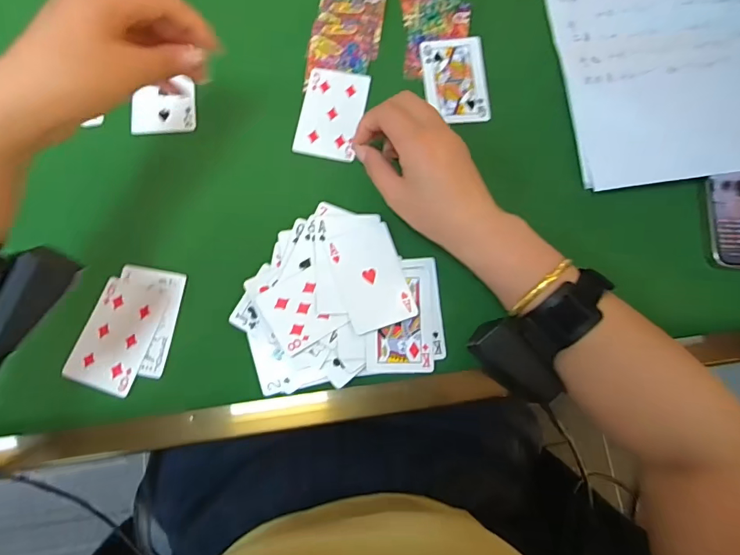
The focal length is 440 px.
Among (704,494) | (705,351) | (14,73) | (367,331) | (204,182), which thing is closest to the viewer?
(14,73)

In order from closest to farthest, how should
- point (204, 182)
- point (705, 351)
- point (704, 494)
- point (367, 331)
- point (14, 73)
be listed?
point (14, 73) → point (704, 494) → point (367, 331) → point (204, 182) → point (705, 351)

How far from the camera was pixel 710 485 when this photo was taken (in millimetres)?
270

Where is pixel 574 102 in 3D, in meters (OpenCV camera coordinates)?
(0.192, -0.164, 0.412)

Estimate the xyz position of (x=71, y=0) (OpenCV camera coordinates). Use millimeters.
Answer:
(-174, -161, 257)

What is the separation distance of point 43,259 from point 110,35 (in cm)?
14.1

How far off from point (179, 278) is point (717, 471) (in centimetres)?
41.2

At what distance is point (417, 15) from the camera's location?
1.424ft

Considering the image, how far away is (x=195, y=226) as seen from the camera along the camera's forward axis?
1.348 feet

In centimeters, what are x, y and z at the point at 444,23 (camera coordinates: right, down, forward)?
(7.3, -24.9, 43.1)

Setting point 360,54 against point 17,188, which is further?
point 360,54

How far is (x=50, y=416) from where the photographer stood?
0.355m

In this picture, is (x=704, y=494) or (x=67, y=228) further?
(x=67, y=228)

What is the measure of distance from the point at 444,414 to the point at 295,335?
202 mm

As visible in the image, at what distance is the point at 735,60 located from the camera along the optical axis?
0.416 meters

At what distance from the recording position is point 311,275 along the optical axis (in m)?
0.369

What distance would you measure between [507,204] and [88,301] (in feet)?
1.295

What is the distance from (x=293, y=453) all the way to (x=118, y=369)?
171 millimetres

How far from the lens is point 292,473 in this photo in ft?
1.325

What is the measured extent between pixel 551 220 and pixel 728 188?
6.00 inches

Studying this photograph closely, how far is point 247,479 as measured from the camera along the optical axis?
1.387 ft

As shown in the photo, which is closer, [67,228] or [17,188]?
[17,188]

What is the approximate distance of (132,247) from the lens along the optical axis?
39.4cm
